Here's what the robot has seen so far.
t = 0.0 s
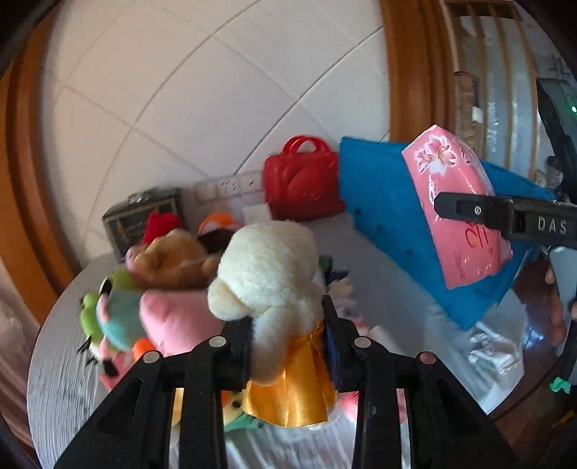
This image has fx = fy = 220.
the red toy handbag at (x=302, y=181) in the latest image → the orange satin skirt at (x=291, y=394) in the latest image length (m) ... 0.69
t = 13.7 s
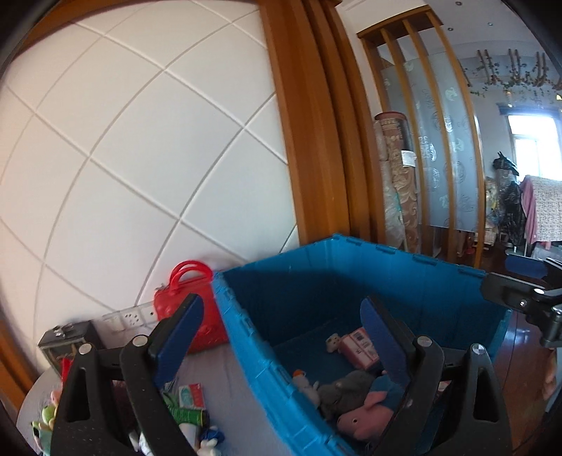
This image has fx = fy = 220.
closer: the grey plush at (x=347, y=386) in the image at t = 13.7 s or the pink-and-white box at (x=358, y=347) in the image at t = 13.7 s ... grey plush
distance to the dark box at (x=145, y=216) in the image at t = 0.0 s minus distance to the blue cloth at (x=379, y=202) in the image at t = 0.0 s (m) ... 0.11
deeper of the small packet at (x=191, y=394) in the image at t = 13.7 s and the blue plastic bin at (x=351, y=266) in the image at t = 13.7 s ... blue plastic bin
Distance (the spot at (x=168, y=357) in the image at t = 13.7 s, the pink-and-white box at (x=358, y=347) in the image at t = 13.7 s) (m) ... 0.55
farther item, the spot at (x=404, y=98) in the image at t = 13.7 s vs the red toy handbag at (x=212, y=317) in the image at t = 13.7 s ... spot at (x=404, y=98) in the image at t = 13.7 s
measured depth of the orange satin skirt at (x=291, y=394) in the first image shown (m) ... 0.08
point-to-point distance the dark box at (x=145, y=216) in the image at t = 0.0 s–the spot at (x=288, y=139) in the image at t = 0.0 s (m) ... 0.59
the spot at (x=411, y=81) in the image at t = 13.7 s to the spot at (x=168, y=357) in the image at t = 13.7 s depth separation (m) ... 0.89
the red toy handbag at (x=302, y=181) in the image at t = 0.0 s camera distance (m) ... 0.71
